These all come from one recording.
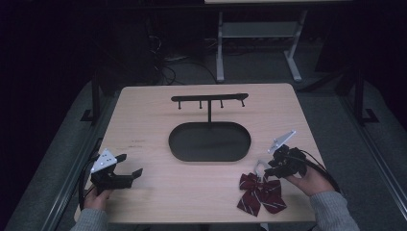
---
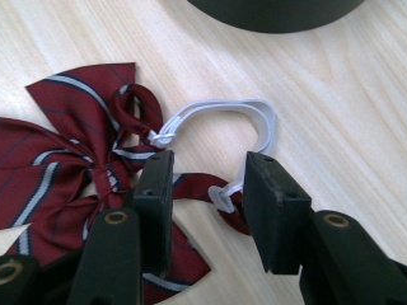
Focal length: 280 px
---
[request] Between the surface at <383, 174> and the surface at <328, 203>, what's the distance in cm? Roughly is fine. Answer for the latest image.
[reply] 4 cm.
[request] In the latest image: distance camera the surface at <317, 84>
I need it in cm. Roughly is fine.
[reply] 16 cm.
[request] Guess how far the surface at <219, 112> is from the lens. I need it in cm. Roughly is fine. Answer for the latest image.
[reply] 16 cm.
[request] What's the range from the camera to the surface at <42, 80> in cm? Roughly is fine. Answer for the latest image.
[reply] 14 cm.
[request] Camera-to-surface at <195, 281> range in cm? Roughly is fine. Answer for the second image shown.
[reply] 14 cm.
